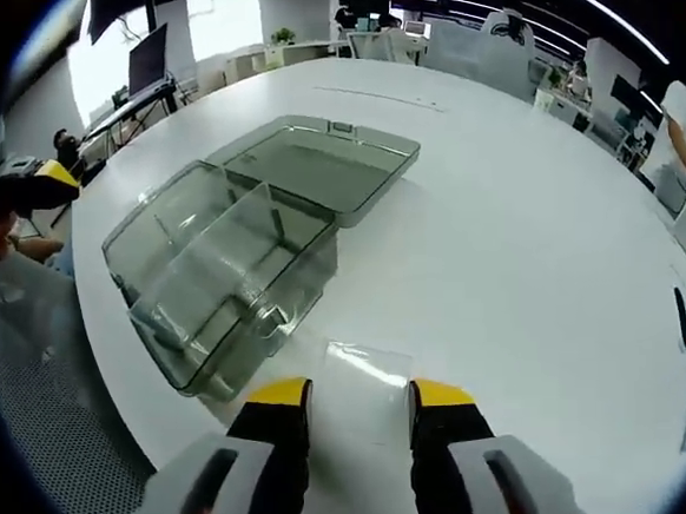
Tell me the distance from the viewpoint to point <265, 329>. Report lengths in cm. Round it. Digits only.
11
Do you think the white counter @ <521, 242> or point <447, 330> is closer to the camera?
point <447, 330>
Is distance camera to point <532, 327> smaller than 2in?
no
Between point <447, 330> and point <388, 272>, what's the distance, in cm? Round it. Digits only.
5
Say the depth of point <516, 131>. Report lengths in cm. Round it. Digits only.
36
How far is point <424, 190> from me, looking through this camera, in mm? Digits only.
217
